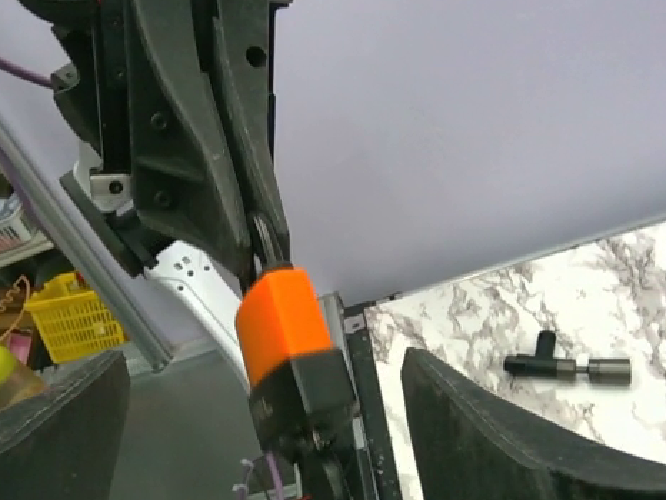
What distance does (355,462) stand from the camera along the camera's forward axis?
25.16 inches

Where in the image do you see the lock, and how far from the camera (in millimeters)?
(282, 325), 144 millimeters

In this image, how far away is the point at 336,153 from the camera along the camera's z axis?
0.735m

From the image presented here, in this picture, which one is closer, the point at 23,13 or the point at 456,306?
the point at 23,13

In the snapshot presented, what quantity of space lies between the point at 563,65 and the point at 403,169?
0.222 metres

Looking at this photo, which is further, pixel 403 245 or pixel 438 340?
pixel 403 245

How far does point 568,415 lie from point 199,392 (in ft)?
1.600

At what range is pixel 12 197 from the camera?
222.5cm

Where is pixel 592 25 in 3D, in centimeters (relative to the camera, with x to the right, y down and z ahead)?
(29.6, -25.7, 68.2)

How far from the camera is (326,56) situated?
2.173 ft

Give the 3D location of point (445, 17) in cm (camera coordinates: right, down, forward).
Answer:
(12.4, -25.9, 65.5)

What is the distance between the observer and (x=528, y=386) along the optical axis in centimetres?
65.4

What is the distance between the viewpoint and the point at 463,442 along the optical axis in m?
0.098

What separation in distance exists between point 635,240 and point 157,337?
27.35 inches

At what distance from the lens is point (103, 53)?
210mm

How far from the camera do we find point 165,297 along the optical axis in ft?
2.720

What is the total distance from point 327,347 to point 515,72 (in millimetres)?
645
